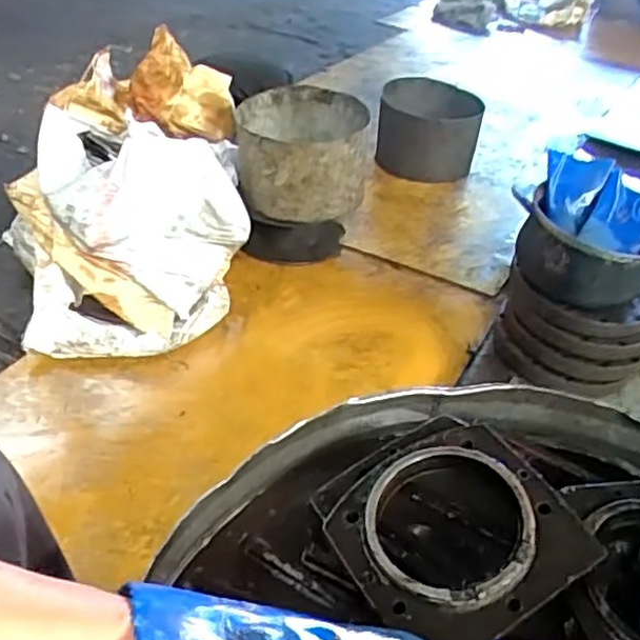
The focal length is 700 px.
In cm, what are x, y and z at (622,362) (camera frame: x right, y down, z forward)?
(49.4, 7.0, 113.9)

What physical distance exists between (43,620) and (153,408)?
0.87 m

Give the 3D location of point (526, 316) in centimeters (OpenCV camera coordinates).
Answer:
(35.8, -0.6, 120.7)

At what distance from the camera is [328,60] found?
2.61 meters

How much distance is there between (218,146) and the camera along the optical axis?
1542 millimetres

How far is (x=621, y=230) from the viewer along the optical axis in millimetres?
1132

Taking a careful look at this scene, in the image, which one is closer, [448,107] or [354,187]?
[354,187]

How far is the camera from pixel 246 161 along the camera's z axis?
1.44m

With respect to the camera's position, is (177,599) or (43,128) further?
(43,128)

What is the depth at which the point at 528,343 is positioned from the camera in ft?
3.89

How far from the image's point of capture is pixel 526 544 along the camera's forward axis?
0.48 m

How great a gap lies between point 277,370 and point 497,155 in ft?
3.40

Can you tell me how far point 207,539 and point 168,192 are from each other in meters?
0.93

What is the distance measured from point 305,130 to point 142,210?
1.565 feet

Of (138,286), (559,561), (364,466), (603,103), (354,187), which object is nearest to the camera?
(559,561)

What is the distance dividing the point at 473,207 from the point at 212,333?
2.558 feet

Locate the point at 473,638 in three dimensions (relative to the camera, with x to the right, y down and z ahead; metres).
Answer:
(0.102, 0.211, 0.458)

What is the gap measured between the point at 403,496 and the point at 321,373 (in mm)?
675

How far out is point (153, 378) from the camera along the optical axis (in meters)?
1.25

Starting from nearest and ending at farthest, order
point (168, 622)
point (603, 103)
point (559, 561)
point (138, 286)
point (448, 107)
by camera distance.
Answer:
1. point (168, 622)
2. point (559, 561)
3. point (138, 286)
4. point (448, 107)
5. point (603, 103)

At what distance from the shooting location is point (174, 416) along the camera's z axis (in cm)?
117.3

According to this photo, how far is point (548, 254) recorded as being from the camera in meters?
1.07

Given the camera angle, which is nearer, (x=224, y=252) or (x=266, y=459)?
(x=266, y=459)
